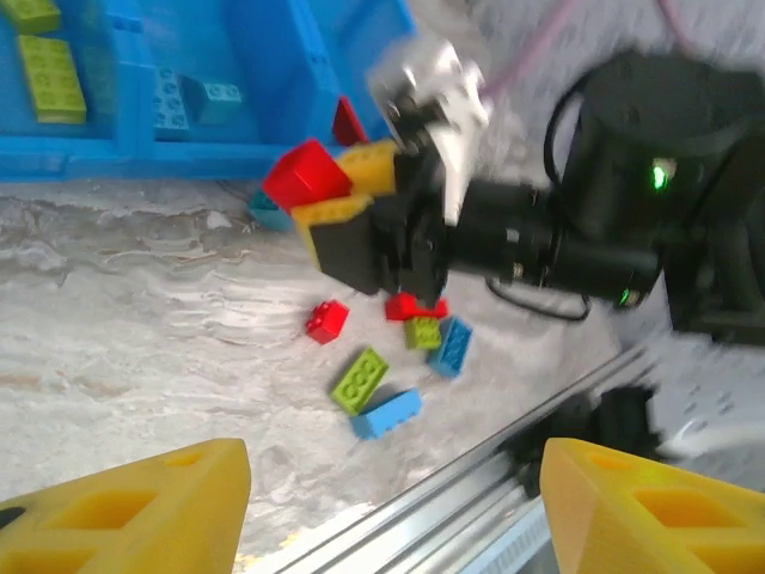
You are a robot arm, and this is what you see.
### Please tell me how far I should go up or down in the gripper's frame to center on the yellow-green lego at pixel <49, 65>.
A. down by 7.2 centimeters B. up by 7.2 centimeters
B. up by 7.2 centimeters

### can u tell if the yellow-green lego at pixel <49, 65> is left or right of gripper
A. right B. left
B. left

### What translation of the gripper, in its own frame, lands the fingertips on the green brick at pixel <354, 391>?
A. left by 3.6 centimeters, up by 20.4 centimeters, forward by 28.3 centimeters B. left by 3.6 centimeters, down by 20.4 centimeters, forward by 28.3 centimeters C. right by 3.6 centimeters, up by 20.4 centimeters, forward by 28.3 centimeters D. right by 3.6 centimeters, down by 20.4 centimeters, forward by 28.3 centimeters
B. left by 3.6 centimeters, down by 20.4 centimeters, forward by 28.3 centimeters

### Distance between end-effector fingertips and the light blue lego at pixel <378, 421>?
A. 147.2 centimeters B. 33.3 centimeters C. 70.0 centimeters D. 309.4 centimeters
B. 33.3 centimeters

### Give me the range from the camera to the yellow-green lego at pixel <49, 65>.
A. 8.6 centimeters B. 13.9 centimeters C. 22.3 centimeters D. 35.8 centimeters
D. 35.8 centimeters

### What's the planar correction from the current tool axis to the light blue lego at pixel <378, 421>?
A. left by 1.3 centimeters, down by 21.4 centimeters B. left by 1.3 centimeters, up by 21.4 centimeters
A. left by 1.3 centimeters, down by 21.4 centimeters

